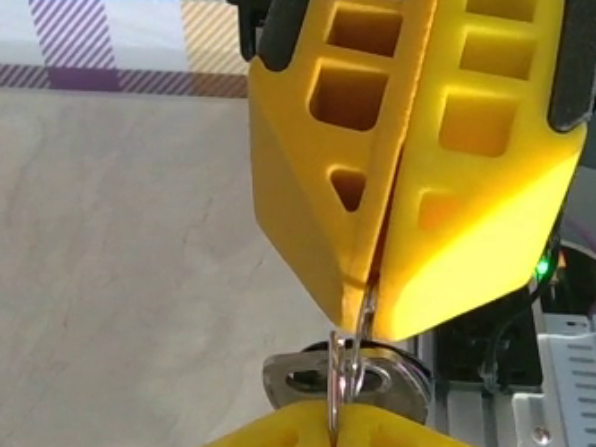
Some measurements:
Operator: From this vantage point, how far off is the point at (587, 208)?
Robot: about 23 inches
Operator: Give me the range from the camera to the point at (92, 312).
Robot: about 21 inches
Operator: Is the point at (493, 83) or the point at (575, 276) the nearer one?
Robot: the point at (493, 83)
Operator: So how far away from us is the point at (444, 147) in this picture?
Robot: about 4 inches
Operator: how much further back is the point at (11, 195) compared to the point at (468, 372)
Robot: about 7 inches
